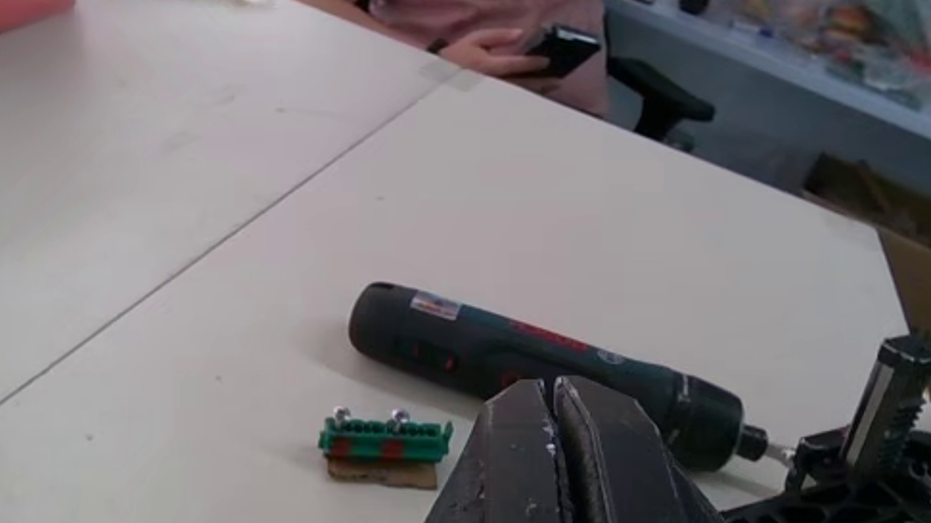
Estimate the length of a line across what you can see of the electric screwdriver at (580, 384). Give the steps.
Actual size ≈ 18.5 cm
Edge pixels: (355, 308), (767, 448)
Size in pixels = √((767 - 355)² + (448 - 308)²) = 435 px
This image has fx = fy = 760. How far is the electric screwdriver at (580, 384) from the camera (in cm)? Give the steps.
Depth = focal length · actual size / size in pixels = 760 · 18.5 / 435 = 32.3 cm
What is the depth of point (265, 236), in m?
0.381
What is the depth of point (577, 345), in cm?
32.1
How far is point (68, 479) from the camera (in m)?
0.240
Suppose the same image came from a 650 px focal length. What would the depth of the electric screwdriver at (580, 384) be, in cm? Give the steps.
Depth = focal length · actual size / size in pixels = 650 · 18.5 / 435 = 27.6 cm
